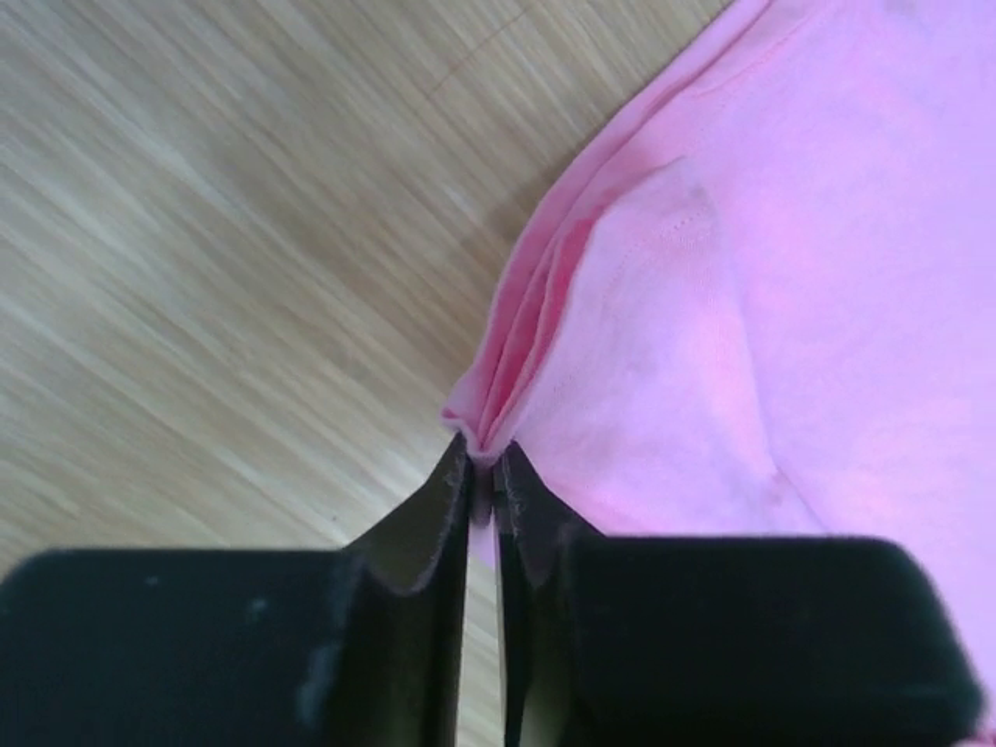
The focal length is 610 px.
1. Are my finger tips less than 8 in off from the cloth near [741, 335]?
Yep
